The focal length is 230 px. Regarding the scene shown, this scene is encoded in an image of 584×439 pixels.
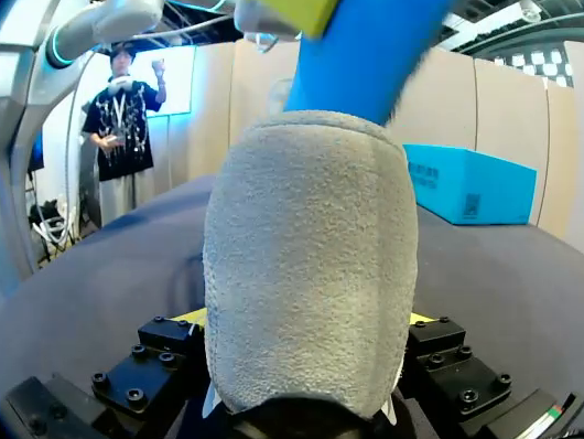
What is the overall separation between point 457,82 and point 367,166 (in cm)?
214.1

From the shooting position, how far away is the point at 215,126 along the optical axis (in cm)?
179.1

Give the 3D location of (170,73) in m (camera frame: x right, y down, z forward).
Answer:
(-1.060, -1.247, 1.499)

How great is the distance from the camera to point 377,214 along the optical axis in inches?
2.34

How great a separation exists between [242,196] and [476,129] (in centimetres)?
213.8

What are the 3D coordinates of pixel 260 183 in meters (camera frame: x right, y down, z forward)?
(-0.008, -0.010, 0.062)

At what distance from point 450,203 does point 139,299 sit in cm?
48.6

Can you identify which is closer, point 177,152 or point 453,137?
point 453,137

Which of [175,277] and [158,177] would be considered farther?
[158,177]

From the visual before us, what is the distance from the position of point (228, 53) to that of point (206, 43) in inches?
9.69

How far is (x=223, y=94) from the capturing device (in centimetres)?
171.9

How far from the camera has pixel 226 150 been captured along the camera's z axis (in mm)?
1874

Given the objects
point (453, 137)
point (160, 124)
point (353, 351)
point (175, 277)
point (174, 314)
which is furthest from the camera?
point (160, 124)

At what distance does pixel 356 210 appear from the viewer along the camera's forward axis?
58 millimetres

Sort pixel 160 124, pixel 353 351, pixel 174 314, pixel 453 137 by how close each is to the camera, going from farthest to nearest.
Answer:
pixel 160 124 > pixel 453 137 > pixel 174 314 > pixel 353 351

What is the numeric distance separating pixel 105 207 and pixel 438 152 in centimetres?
170.6

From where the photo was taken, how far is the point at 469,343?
11.2 cm

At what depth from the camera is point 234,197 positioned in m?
0.064

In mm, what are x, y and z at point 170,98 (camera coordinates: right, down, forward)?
(-1041, -1017, 1576)

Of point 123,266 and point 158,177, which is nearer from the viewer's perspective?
point 123,266

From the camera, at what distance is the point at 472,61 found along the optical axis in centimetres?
117.2

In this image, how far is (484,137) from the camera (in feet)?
4.419

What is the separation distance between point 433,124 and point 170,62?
226.5 cm
